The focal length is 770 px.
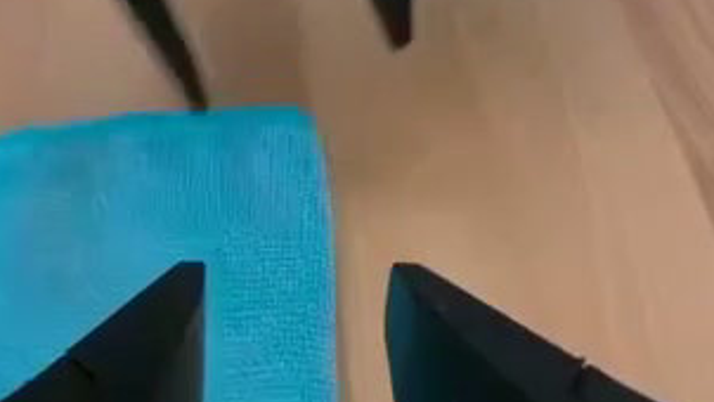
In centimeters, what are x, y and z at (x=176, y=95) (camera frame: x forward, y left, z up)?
(24.2, 5.9, 3.4)

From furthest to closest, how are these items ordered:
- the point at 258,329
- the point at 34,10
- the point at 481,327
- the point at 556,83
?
the point at 34,10 → the point at 556,83 → the point at 258,329 → the point at 481,327

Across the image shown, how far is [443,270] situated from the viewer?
8.09 inches

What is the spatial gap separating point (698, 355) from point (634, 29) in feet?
0.31

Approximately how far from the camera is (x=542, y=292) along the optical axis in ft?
0.66

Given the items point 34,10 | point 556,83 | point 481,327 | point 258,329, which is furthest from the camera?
point 34,10

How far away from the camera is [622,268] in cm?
20.1

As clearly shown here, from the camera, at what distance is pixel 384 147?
0.23m

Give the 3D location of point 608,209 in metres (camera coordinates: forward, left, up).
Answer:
(0.209, -0.063, -0.002)

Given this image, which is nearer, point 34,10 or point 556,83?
point 556,83

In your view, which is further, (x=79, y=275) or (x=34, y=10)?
(x=34, y=10)

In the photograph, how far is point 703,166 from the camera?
8.34 inches

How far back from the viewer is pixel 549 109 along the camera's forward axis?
0.737 feet

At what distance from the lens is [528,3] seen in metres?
0.24

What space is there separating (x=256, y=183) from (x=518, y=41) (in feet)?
0.29

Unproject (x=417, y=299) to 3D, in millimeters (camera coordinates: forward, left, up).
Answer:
(93, -7, -11)

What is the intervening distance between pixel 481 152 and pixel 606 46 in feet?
0.16

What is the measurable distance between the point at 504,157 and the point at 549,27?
0.154ft

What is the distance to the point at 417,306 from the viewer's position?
0.09m

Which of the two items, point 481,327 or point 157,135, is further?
point 157,135

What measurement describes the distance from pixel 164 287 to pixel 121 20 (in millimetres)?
194

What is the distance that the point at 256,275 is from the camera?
206 millimetres
